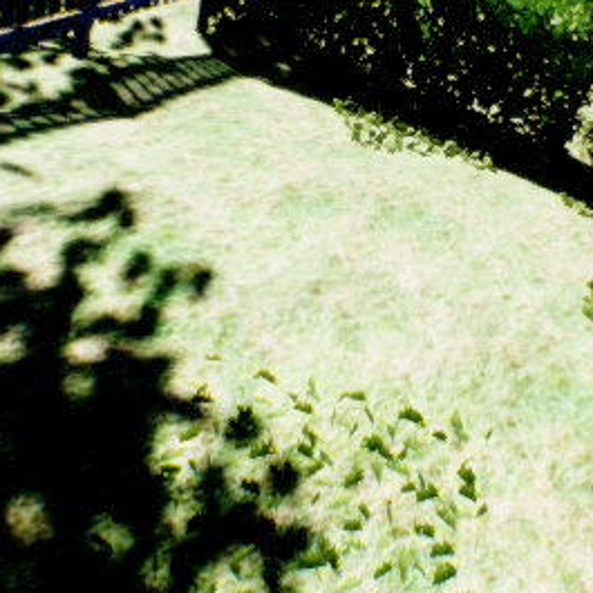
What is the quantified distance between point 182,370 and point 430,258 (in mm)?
2029

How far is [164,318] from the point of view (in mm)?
4043

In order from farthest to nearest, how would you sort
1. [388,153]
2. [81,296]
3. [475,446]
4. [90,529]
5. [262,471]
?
1. [388,153]
2. [81,296]
3. [475,446]
4. [262,471]
5. [90,529]

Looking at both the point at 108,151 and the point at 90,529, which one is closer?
the point at 90,529

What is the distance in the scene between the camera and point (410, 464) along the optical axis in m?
3.46

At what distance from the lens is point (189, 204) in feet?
16.4

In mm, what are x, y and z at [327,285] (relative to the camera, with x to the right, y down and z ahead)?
(210, -88, 4540)

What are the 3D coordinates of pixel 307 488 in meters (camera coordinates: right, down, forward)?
(0.08, 0.78, 3.31)

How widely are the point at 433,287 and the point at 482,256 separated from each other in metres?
0.67

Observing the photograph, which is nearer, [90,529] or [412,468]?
[90,529]

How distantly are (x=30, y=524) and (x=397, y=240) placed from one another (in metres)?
2.90

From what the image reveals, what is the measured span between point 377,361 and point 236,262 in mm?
1149

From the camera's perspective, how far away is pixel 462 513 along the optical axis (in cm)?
322

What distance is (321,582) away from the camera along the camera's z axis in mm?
2970

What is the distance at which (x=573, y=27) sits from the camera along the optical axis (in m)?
7.11

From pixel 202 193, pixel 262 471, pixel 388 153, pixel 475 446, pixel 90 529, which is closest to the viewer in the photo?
pixel 90 529

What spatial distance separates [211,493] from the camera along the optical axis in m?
3.24

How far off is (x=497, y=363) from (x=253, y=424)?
1.43 m

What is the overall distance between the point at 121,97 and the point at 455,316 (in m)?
4.14

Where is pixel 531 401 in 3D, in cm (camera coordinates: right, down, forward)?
(127, 55, 388)

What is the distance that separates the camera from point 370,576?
3004mm

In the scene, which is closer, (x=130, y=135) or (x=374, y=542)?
(x=374, y=542)

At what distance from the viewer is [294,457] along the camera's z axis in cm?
343
